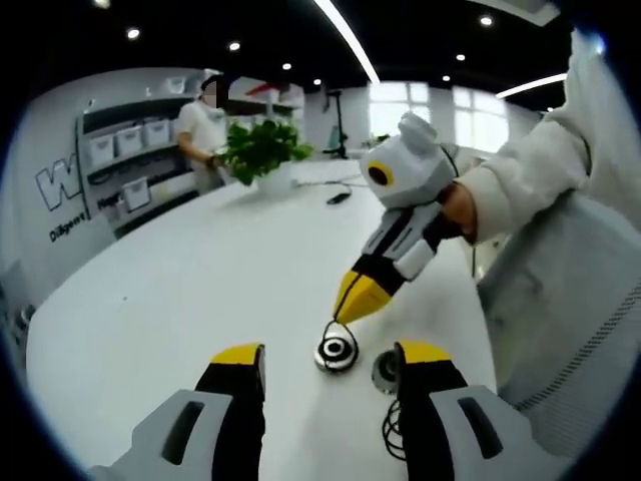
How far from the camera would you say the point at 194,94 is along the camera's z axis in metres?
1.547

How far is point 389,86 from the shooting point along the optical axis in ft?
12.613

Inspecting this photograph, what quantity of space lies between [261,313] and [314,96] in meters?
5.549

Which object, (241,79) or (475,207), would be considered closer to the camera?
(475,207)

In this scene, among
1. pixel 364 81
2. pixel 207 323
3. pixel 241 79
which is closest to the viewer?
pixel 207 323

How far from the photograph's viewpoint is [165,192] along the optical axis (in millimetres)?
1781

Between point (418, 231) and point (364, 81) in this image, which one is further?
point (364, 81)

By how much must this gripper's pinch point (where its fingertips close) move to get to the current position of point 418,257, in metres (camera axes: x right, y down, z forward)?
(0.068, -0.050, 0.040)

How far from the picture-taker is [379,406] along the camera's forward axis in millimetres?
142

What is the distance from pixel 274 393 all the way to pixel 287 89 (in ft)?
15.715

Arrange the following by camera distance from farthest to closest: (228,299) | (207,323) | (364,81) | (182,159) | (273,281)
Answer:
1. (364,81)
2. (182,159)
3. (273,281)
4. (228,299)
5. (207,323)

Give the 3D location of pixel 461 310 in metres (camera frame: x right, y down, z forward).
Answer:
(0.174, 0.082, 0.225)

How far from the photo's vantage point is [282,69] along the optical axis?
333.4 cm

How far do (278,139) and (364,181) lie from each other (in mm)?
419

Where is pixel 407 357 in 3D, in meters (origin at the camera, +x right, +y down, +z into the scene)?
(0.038, 0.053, 0.086)

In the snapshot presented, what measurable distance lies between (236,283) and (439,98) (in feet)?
18.059

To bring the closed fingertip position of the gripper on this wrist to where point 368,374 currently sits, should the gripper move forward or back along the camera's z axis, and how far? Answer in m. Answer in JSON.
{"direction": "forward", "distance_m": 0.058}

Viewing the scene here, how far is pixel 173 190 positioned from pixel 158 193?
197 millimetres

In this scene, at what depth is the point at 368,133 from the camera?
4.503m

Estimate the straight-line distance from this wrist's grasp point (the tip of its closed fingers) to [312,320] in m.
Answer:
0.133

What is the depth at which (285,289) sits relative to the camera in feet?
0.983

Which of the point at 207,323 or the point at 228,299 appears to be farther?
the point at 228,299

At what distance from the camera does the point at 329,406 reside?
0.483 feet

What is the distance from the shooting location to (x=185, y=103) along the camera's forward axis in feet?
5.331

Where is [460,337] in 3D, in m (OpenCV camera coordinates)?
(0.152, 0.103, 0.190)

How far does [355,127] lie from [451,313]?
5.226 m

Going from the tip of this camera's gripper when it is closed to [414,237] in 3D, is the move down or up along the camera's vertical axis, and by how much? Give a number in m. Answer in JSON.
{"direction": "up", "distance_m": 0.065}
